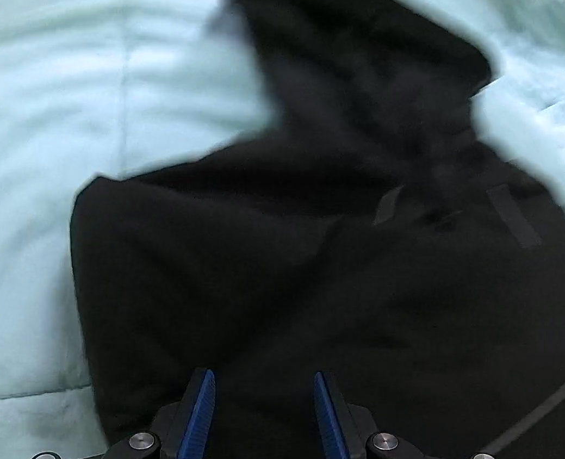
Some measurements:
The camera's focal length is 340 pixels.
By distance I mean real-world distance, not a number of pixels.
1. how far between the spot at pixel (480, 291) and the spot at pixel (99, 112)
Round it.
about 28 cm
2. Next: depth of the spot at pixel (480, 291) minus depth of the spot at pixel (12, 378). Round it.
about 7 cm
3. Which one's further back, the spot at pixel (278, 23) or the spot at pixel (305, 199)?
the spot at pixel (278, 23)
4. is the spot at pixel (99, 112) nearer to camera compared to the spot at pixel (448, 144)
(Y/N)
Y
5. How far is it from the spot at pixel (12, 378) over to the spot at pixel (448, 144)? Round it.
about 32 cm
6. Tell me the distance between the camera and the spot at pixel (165, 136). Round it.
about 21 cm
